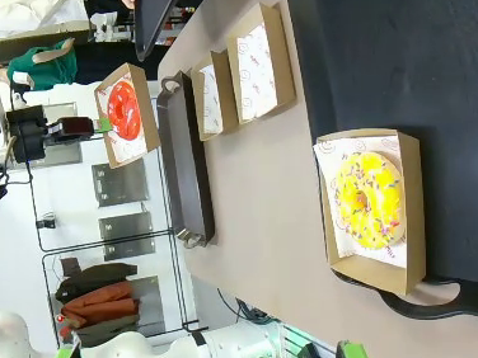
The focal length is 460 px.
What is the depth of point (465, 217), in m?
0.331
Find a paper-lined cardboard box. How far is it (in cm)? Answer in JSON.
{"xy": [221, 109], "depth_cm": 75.5}
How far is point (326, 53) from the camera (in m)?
0.478
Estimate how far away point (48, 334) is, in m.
4.109
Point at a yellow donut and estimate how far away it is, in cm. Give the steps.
Position in the image: (369, 194)
Endpoints: (365, 153), (373, 248)
Span in pixels = sqrt((373 - 365)^2 + (248 - 153)^2) = 95 px
Real span ≈ 8.9 cm
Depth = focal length * real span / span in pixels = 460 * 8.9 / 95 = 43.1 cm
